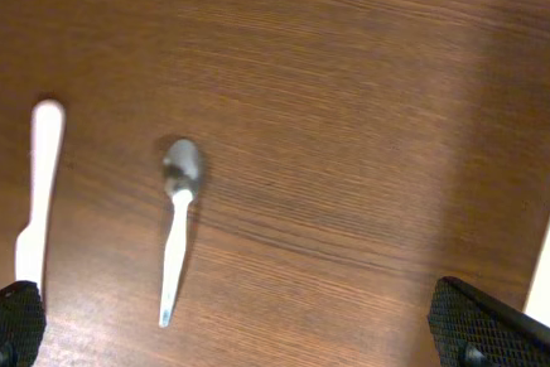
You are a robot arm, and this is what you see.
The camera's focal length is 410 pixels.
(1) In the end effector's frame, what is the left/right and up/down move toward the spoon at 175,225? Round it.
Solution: To center the spoon at 175,225 on the tool axis, the gripper moves 2 inches to the left and 4 inches down.
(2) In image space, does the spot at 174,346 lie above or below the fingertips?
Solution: In the photo, the spot at 174,346 is below the fingertips.
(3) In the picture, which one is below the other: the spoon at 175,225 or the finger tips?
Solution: In the picture, the finger tips are below the spoon at 175,225.
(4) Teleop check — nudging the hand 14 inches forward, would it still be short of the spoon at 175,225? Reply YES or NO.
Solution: NO
